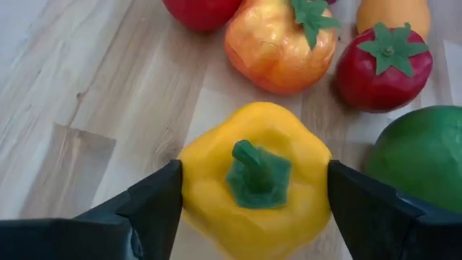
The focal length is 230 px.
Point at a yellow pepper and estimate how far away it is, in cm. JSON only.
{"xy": [255, 202], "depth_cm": 9.1}
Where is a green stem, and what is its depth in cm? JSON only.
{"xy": [258, 180], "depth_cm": 8.9}
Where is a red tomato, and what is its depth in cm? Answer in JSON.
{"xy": [374, 93], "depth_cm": 17.3}
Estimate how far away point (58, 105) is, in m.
0.157
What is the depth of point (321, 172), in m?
0.100
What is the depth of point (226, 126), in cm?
10.3
